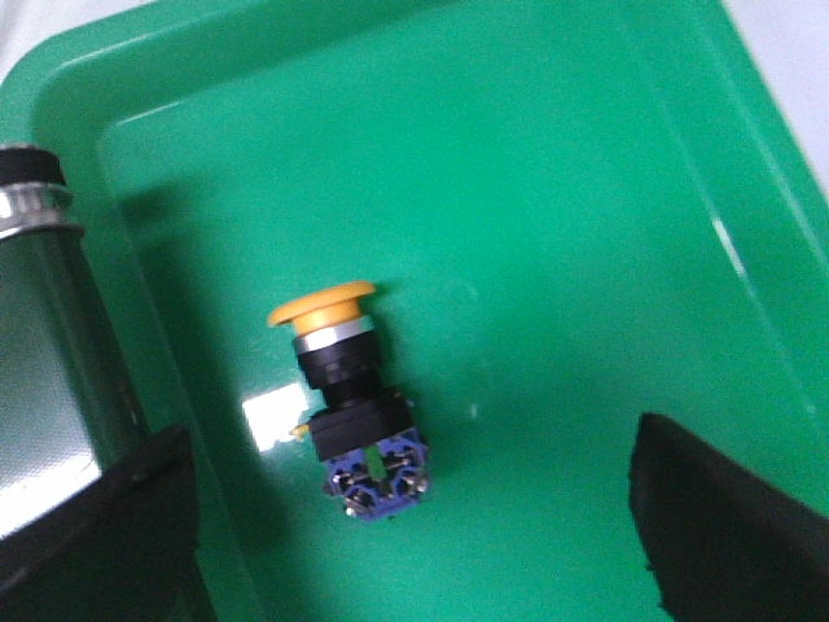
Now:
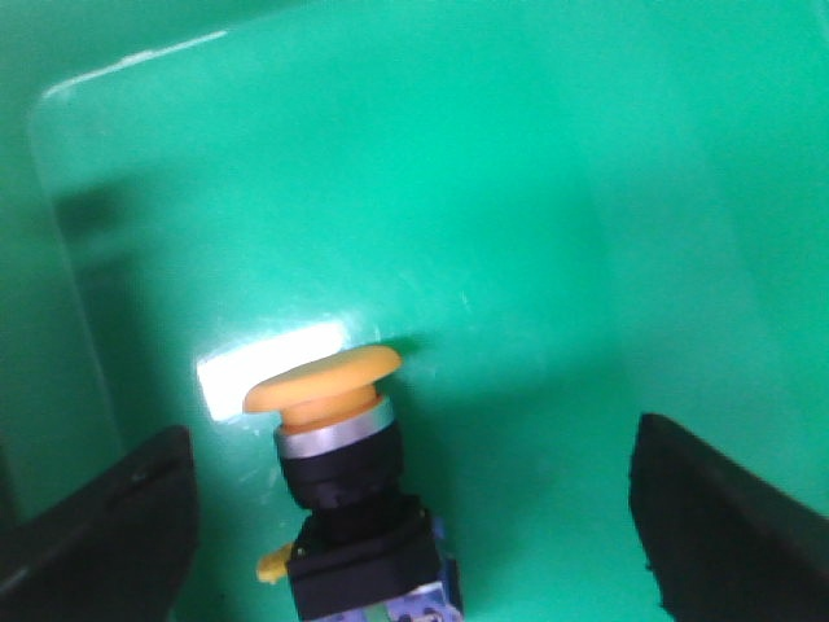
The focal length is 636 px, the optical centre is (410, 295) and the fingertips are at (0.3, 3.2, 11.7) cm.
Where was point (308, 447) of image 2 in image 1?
[315, 343]
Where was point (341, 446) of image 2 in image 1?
[337, 341]
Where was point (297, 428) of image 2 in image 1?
[306, 333]
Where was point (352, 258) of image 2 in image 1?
[339, 234]
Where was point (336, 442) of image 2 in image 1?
[333, 338]
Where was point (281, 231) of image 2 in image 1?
[286, 217]
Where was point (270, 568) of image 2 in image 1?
[297, 429]
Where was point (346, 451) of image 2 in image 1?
[341, 344]
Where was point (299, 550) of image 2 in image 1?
[315, 416]
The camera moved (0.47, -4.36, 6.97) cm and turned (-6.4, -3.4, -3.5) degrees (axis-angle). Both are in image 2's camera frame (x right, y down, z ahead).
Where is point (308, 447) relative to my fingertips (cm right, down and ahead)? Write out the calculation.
In image 1: (315, 343)
Lens distortion: small
Without the rotation = (315, 343) rotated by (6.4, 3.4, 3.5) degrees = (353, 267)
Parallax in y = 267 − 447 = -180 px
Pixels from centre = 267 − 295 = -28 px
Depth = (focal length × move down − pixels from centre × move ahead) / parallax = (636 × (-4.36) − (-28) × 6.97) / (-180) = (-2772.96 − (-195.16)) / (-180) = -2577.8 / (-180) = 14.3 cm
Right of the camera = (x − centre x) × depth / focal length = (308 − 410) × 14.3 / 636 = -2.3 cm
Down from the camera = (y − centre y) × depth / focal length = (447 − 295) × 14.3 / 636 = 3.4 cm
From the fingertips = (right, down, depth) − fingertips = (-2.3, 3.4, 14.3) − (0.3, 3.2, 11.7) = (-2.6, 0.2, 2.6) cm
Between the fingers? no
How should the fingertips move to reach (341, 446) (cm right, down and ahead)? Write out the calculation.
In image 1: (337, 341)
Lens distortion: small
Without the rotation = (337, 341) rotated by (6.4, 3.4, 3.5) degrees = (375, 266)
Parallax in y = 266 − 446 = -180 px
Pixels from centre = 266 − 295 = -29 px
Depth = (focal length × move down − pixels from centre × move ahead) / parallax = (636 × (-4.36) − (-29) × 6.97) / (-180) = (-2772.96 − (-202.13)) / (-180) = -2570.83 / (-180) = 14.3 cm
Right of the camera = (x − centre x) × depth / focal length = (341 − 410) × 14.3 / 636 = -1.6 cm
Down from the camera = (y − centre y) × depth / focal length = (446 − 295) × 14.3 / 636 = 3.4 cm
From the fingertips = (right, down, depth) − fingertips = (-1.6, 3.4, 14.3) − (0.3, 3.2, 11.7) = (-1.9, 0.2, 2.6) cm
Between the fingers? no
